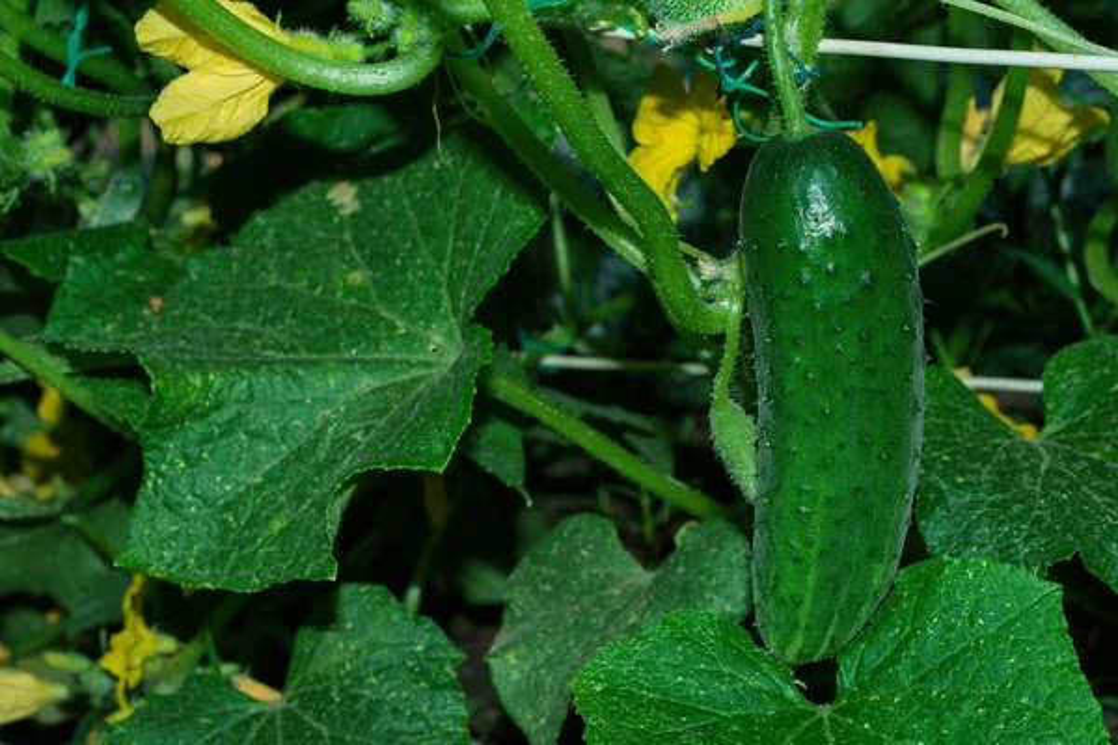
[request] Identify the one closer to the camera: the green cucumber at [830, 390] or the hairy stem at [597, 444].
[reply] the green cucumber
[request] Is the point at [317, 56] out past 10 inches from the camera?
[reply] yes
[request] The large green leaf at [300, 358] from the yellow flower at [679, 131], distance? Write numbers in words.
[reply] five inches
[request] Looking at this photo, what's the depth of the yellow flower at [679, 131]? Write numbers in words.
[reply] twenty-three inches
